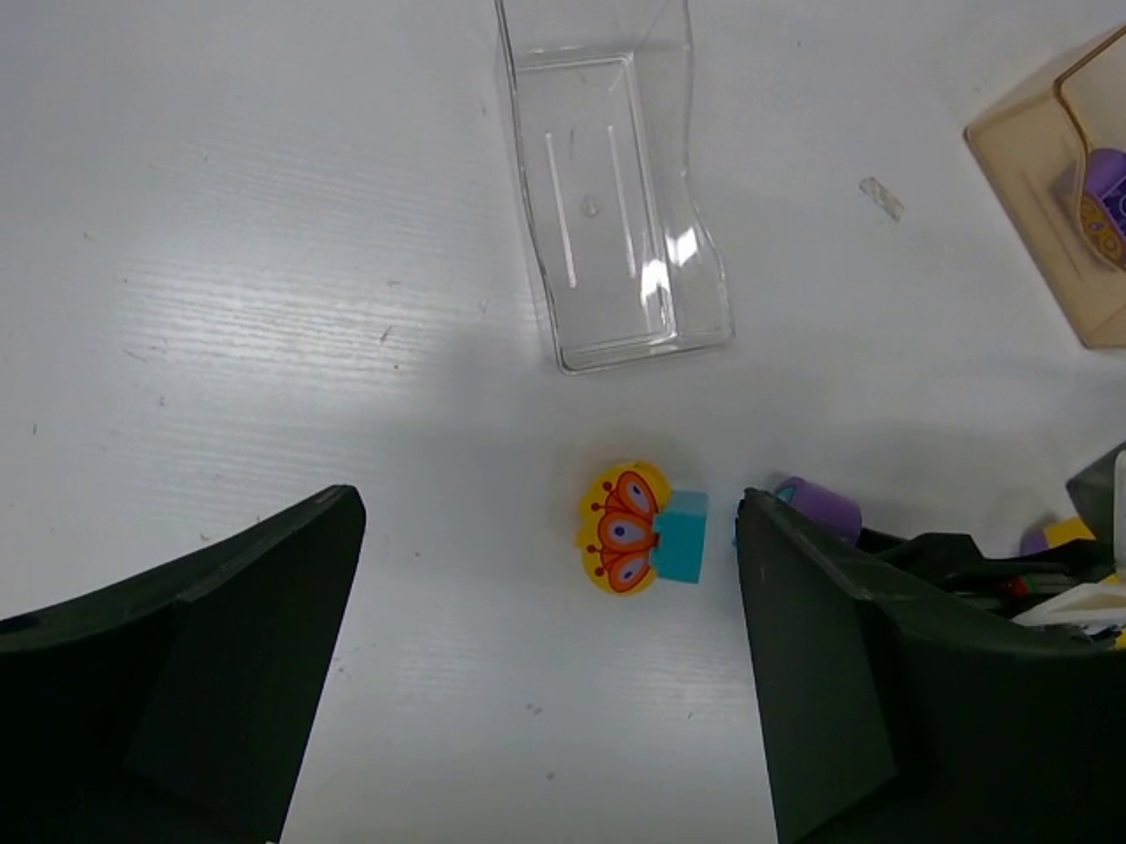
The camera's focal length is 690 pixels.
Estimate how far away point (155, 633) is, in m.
0.080
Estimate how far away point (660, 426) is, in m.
0.368
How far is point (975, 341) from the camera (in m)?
0.395
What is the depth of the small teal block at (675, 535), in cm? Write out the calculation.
Real size ~ 2.1 cm
Edge pixels: (657, 534), (704, 539)
Size in the image = sqrt((704 - 657)**2 + (539 - 534)**2) = 47 px
Depth = focal length * real size / size in the image = 690 * 2.1 / 47 = 30.8 cm
